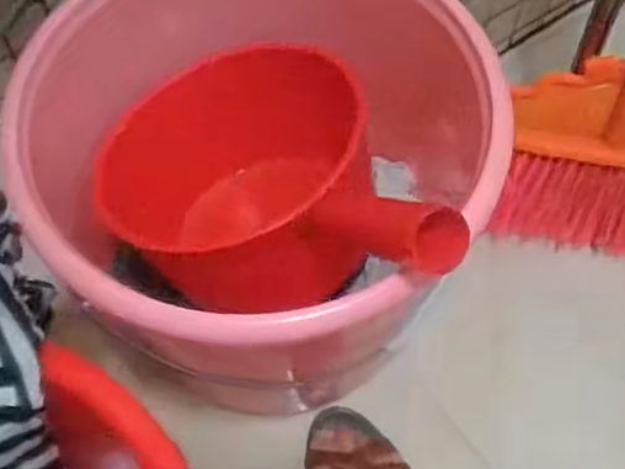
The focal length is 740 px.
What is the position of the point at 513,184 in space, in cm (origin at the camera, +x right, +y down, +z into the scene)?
(18.3, -4.6, 68.6)

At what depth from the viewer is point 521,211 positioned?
0.70m

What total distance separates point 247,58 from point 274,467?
1.159ft

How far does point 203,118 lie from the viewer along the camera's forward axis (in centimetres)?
59.9

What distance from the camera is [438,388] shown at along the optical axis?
2.190ft

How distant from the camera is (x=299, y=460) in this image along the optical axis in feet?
2.15

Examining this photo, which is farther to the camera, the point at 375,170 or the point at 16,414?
the point at 375,170

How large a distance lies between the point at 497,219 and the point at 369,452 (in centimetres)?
24.8

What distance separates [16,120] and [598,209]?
0.51m

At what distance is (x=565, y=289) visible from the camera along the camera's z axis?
0.69m

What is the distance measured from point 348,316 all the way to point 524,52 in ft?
1.86

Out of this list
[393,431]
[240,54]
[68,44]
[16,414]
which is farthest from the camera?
[393,431]

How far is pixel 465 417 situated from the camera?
2.161ft

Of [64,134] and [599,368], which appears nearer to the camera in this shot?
[64,134]

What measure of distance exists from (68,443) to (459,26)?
0.43 meters

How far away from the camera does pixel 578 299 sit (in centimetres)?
68.9

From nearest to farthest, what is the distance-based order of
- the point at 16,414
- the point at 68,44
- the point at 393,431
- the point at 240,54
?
1. the point at 16,414
2. the point at 68,44
3. the point at 240,54
4. the point at 393,431

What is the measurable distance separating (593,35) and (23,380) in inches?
21.17

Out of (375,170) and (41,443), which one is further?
(375,170)

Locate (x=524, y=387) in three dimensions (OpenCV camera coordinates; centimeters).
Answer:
(18.8, 13.5, 66.6)

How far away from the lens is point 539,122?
65.5 cm

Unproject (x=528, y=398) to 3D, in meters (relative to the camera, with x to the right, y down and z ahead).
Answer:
(0.190, 0.144, 0.663)

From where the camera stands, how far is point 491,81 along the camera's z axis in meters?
0.47
